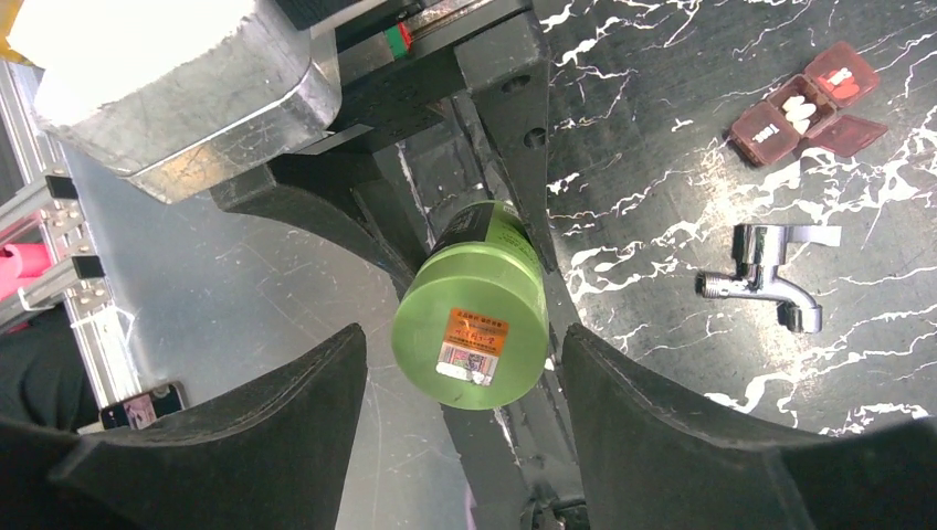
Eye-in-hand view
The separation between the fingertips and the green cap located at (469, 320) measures 5 mm.
